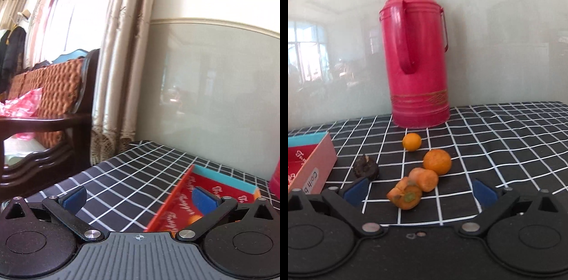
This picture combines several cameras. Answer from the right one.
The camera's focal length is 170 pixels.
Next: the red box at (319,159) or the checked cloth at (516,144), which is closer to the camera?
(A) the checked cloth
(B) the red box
B
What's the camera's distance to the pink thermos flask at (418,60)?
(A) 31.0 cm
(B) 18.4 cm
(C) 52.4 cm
A
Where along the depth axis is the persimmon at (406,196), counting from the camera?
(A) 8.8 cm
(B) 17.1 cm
B
